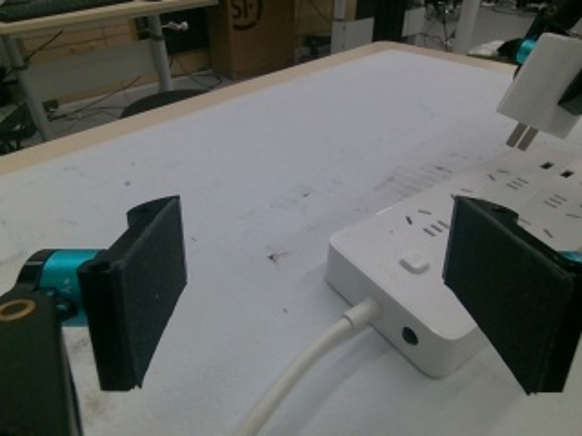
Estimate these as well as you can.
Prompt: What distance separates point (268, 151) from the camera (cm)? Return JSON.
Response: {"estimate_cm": 37.3}

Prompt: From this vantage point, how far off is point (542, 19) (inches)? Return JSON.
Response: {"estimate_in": 10.2}

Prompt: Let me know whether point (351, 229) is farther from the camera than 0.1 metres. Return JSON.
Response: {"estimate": true}

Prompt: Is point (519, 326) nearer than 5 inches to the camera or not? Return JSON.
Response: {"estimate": true}

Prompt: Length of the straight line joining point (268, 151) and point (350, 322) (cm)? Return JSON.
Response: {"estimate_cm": 21.6}

